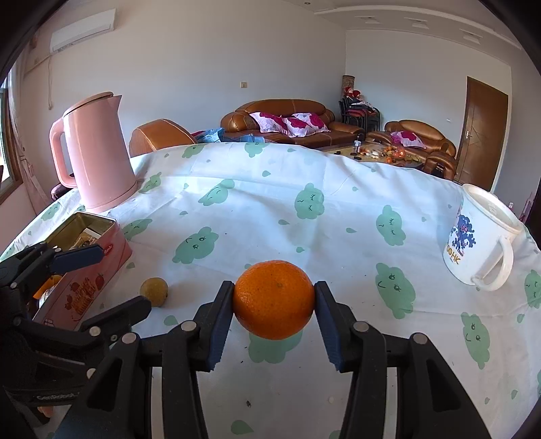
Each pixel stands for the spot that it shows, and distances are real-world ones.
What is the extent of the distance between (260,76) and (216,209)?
3027mm

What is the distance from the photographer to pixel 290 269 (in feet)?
0.37

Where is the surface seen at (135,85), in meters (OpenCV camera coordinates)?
(-1.501, -1.608, 1.458)

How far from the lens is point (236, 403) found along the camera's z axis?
0.10 m

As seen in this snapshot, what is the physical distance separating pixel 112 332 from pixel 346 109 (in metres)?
4.20

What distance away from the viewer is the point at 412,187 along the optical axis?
0.842 ft

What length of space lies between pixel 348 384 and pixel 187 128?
2.69 metres

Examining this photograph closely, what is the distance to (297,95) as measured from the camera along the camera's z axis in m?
2.88

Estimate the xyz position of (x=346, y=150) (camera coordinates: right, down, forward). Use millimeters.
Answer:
(660, -739, 1686)

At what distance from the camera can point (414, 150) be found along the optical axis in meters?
2.26

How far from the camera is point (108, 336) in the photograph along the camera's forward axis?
0.08 m

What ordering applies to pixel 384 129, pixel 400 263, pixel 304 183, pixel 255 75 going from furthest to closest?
pixel 384 129 → pixel 255 75 → pixel 304 183 → pixel 400 263

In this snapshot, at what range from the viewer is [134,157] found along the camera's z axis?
41.4 centimetres

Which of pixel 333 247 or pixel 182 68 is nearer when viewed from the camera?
pixel 333 247

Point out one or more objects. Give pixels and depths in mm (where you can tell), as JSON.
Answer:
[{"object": "white mug", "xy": [479, 243]}, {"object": "pink tin", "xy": [112, 248], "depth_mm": 182}, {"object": "table", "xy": [304, 220], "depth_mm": 264}, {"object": "pink kettle", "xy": [96, 152]}]

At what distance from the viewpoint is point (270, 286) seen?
0.10 metres

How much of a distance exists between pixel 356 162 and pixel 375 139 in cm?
308.2

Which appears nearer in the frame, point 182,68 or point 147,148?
point 147,148
